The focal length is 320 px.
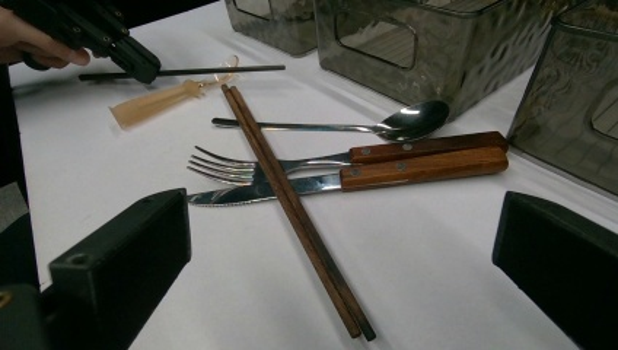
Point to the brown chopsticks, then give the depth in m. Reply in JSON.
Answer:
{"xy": [292, 204], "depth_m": 0.185}

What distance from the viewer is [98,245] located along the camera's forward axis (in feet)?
0.206

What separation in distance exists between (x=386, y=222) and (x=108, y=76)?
1.140 feet

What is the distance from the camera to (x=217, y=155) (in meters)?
0.237

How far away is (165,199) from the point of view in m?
0.084

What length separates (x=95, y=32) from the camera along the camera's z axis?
0.289 metres

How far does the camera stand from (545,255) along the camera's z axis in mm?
73

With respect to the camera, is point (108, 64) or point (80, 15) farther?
point (108, 64)

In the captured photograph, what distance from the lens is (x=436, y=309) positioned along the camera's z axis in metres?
0.139

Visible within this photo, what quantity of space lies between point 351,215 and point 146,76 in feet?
0.846

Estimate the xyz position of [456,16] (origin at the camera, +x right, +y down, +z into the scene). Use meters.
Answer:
(0.086, -0.093, 0.182)

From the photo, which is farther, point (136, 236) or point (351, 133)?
point (351, 133)

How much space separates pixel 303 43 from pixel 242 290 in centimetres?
26.1

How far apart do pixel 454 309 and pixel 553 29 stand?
0.142 meters

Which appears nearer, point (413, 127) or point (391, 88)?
point (413, 127)

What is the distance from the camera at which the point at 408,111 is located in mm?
220

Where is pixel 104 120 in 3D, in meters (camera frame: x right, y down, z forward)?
(-0.192, -0.053, 0.297)

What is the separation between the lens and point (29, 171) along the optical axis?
256 mm
